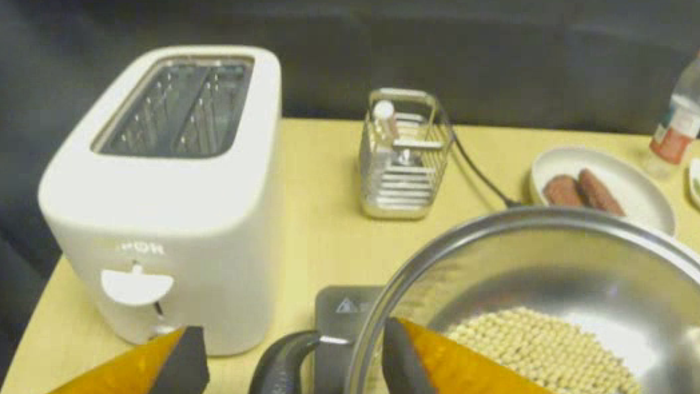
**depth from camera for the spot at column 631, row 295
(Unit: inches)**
10

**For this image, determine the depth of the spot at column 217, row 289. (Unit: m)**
0.21

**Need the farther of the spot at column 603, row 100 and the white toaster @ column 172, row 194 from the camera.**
spot at column 603, row 100

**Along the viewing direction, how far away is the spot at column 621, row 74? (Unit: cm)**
48

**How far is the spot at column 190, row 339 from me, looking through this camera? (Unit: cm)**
14

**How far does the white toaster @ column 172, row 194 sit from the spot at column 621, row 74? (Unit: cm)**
58

